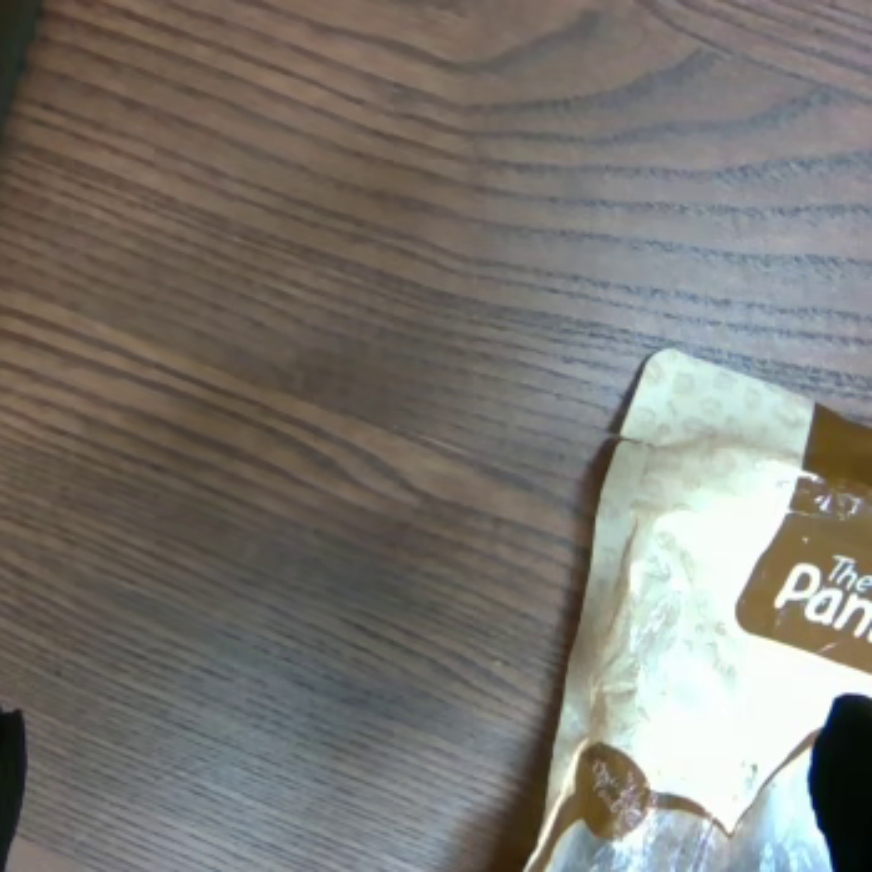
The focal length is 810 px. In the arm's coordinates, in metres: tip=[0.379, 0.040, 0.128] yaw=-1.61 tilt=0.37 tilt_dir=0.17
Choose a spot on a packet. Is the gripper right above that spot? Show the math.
Packet: pixel (828, 561)
Where the gripper would land: (431, 526)
Offset right in the picture ≈ 0.100 m
Offset up in the picture ≈ -0.003 m
Picture right, in the arm's axes = (cos(yaw), sin(yaw)) = (cos(-1.61), sin(-1.61)) = (-0.039, -0.999)
Picture up, in the arm's axes = (-sin(yaw), cos(yaw)) = (0.999, -0.039)
Move = offset right × picture right + offset up × picture up = 0.100 × (-0.039, -0.999) + (-0.003) × (0.999, -0.039) = (-0.007, -0.100) m
New position = tip + move = (0.379, 0.040) + (-0.007, -0.100) = (0.372, -0.060) m
Distance to move = √((-0.007)² + (-0.100)²) = 0.100 m
Lined up (within 0.02 m)? 0.100 ≥ 0.02, so no
